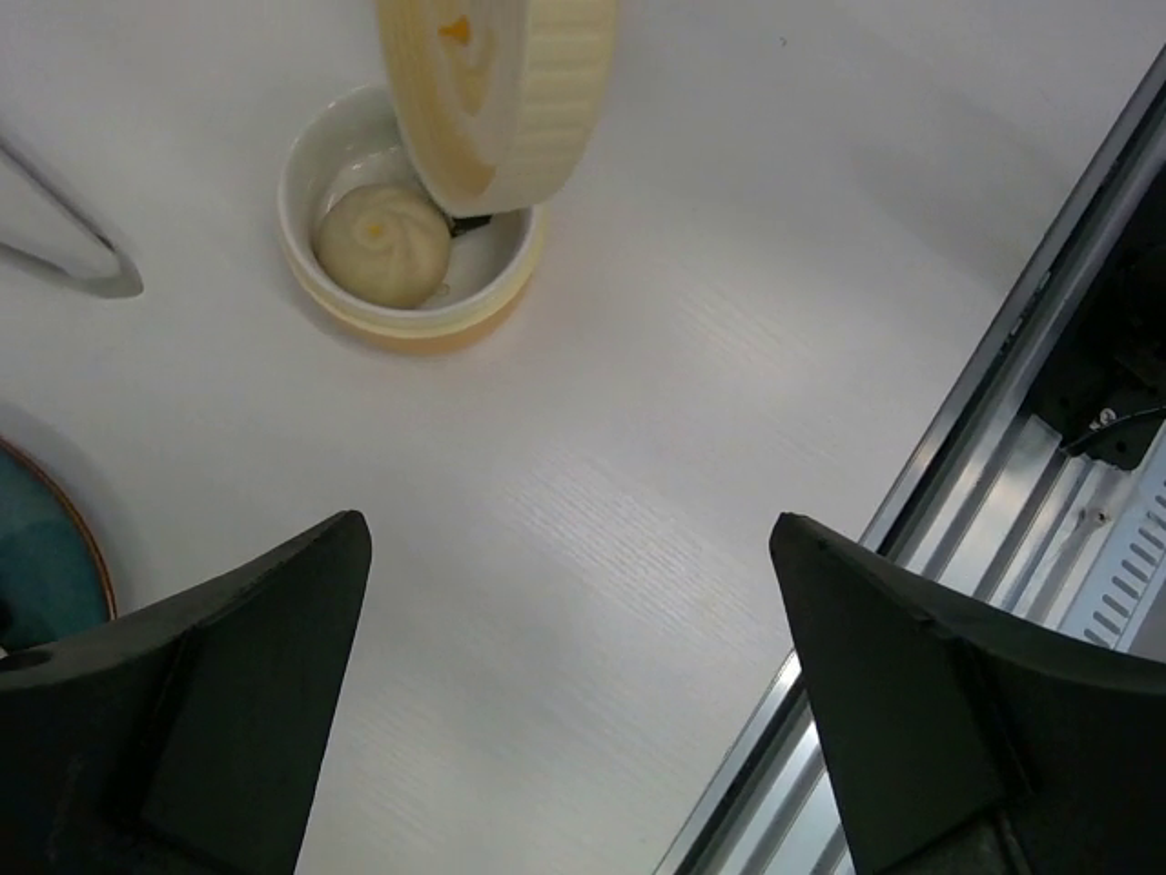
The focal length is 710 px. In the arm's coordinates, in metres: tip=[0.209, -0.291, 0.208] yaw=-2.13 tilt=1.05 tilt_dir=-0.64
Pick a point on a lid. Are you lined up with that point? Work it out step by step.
Lid: pixel (496, 81)
Going straight down, the gripper lands at: (522, 556)
Gap right in the picture ≈ -0.020 m
Gap up in the picture ≈ 0.096 m
Picture right, in the arm's axes = (cos(yaw), sin(yaw)) = (cos(-2.13), sin(-2.13)) = (-0.531, -0.848)
Picture up, in the arm's axes = (-sin(yaw), cos(yaw)) = (0.848, -0.531)
Move = gap right × picture right + gap up × picture up = -0.020 × (-0.531, -0.848) + 0.096 × (0.848, -0.531) = (0.092, -0.034) m
New position = tip + move = (0.209, -0.291) + (0.092, -0.034) = (0.301, -0.325) m
Length of the move = √(0.092² + (-0.034)²) = 0.098 m
Lined up (within 0.02 m)? 0.098 ≥ 0.02, so no
